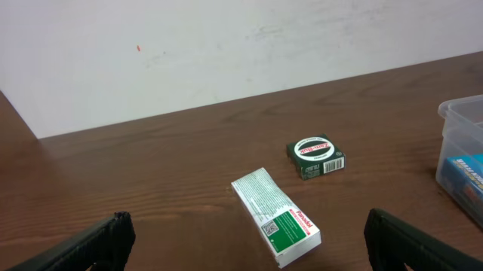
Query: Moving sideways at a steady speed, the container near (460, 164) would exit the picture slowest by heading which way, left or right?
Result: left
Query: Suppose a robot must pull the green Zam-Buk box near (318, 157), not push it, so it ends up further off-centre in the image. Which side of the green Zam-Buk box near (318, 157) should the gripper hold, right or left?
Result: right
